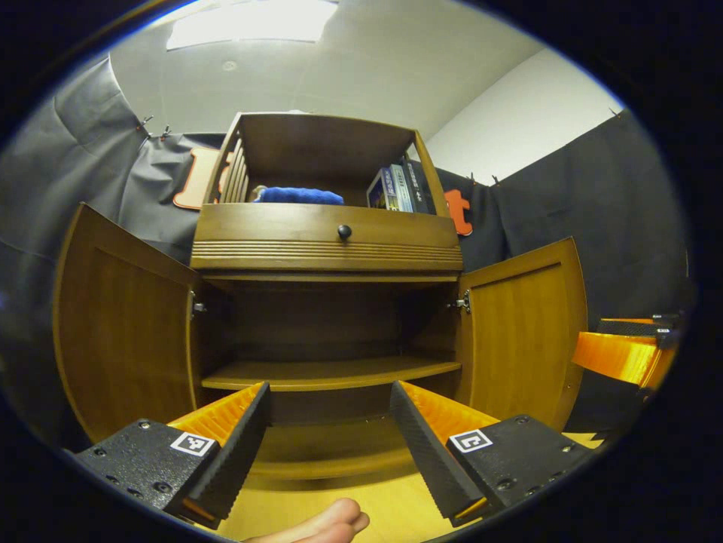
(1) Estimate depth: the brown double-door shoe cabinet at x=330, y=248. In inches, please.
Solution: About 16.4 in.
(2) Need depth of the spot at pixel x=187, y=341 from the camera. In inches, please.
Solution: About 11.7 in.
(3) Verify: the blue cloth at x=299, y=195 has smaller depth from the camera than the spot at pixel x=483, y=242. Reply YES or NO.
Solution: YES.
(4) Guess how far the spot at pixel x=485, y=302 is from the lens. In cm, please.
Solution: About 41.7 cm.
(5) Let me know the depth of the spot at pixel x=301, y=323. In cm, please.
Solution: About 69.1 cm.
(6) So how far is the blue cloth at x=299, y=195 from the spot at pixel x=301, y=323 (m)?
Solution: About 0.421 m.
